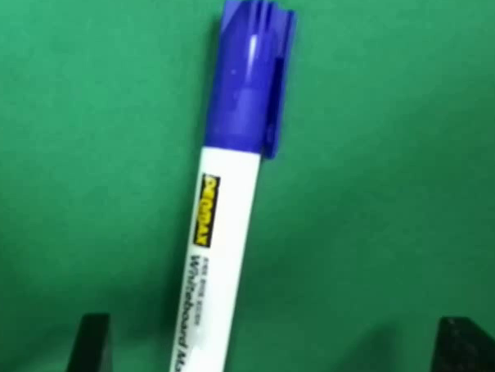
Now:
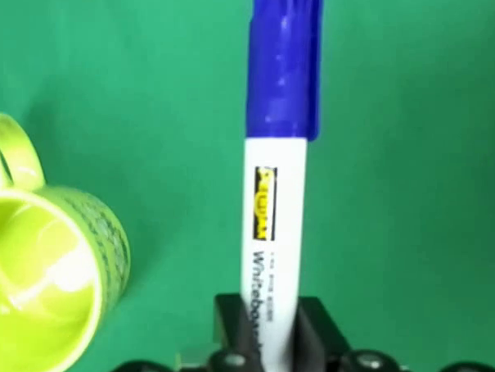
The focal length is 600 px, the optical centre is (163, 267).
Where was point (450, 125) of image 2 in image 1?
out of view
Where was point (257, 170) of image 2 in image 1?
moved
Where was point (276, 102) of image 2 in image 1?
moved
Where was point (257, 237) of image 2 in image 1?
moved
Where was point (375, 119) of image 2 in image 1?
out of view
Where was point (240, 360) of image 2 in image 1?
on the gripper
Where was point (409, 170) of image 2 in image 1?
out of view
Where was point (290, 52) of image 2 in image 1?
moved
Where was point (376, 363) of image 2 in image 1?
on the gripper
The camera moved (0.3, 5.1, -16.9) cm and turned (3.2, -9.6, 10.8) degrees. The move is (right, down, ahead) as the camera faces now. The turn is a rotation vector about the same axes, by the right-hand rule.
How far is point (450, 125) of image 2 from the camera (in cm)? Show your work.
In image 1: out of view, so can't triangulate
Estimated depth ≈ 31.7 cm
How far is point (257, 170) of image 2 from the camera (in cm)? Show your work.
In image 1: it moved, so can't triangulate
Estimated depth ≈ 15.4 cm
